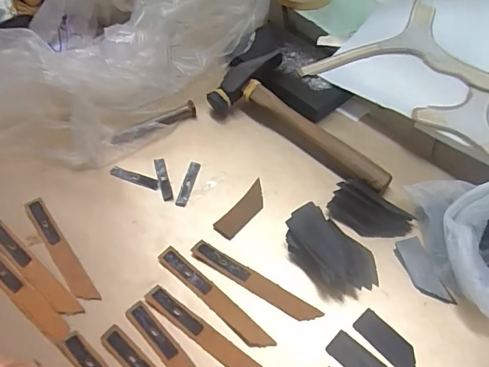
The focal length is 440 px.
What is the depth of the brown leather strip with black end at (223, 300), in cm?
36.5
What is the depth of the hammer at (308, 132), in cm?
46.7
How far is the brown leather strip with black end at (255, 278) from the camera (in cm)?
37.4
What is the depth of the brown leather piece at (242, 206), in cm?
41.3
